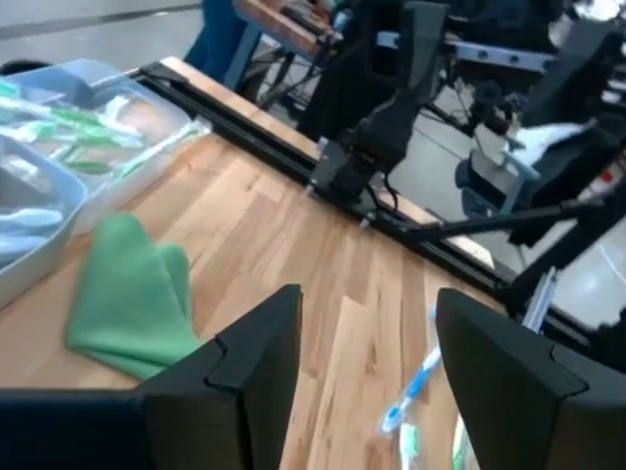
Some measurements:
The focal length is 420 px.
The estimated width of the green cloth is 10.0 centimeters.
